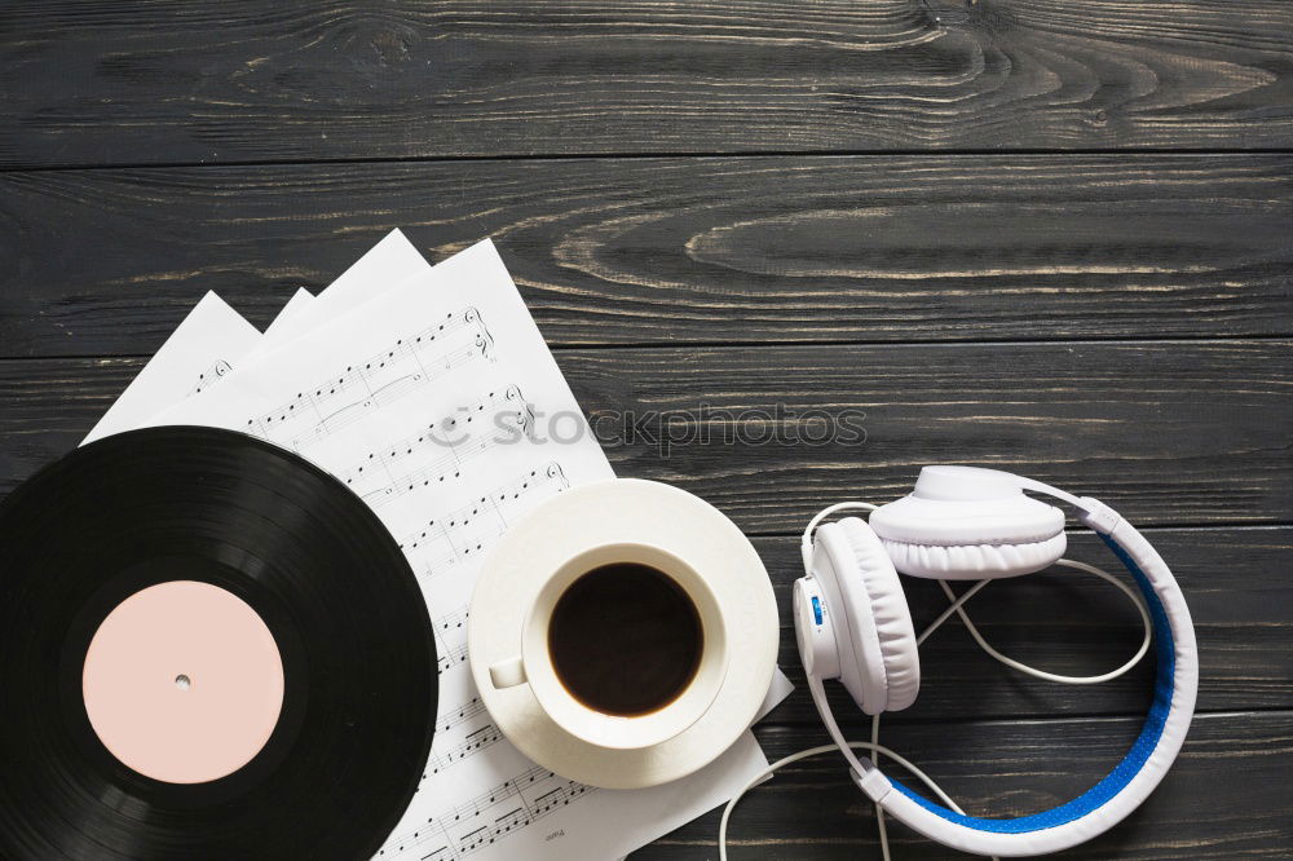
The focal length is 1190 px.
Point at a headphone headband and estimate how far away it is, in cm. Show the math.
Location: (1138, 758)
Opposite edges: (971, 851), (1165, 564)
Size in pixels = sqrt((1165 - 971)**2 + (851 - 564)**2) = 346 px
Physical size ~ 16.9 cm
Distance from the camera = focal length * physical size / size in pixels = 1190 * 16.9 / 346 = 58.1 cm
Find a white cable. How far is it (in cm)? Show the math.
Location: (925, 634)
Opposite edges: (723, 808), (1119, 579)
Size in pixels = sqrt((1119 - 723)**2 + (808 - 579)**2) = 457 px
Physical size ~ 23.2 cm
Distance from the camera = focal length * physical size / size in pixels = 1190 * 23.2 / 457 = 60.4 cm
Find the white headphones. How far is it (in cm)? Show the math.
Location: (976, 551)
Opposite edges: (817, 516), (1159, 780)
Size in pixels = sqrt((1159 - 817)**2 + (780 - 516)**2) = 432 px
Physical size ~ 20.3 cm
Distance from the camera = focal length * physical size / size in pixels = 1190 * 20.3 / 432 = 55.9 cm
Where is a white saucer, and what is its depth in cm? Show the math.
Location: (604, 528)
Opposite edges: (467, 641), (775, 605)
Size in pixels = sqrt((775 - 467)**2 + (641 - 605)**2) = 310 px
Physical size ~ 15.1 cm
Distance from the camera = focal length * physical size / size in pixels = 1190 * 15.1 / 310 = 58.0 cm
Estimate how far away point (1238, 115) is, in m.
0.631
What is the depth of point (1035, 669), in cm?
61.8
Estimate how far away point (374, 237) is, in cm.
61.0
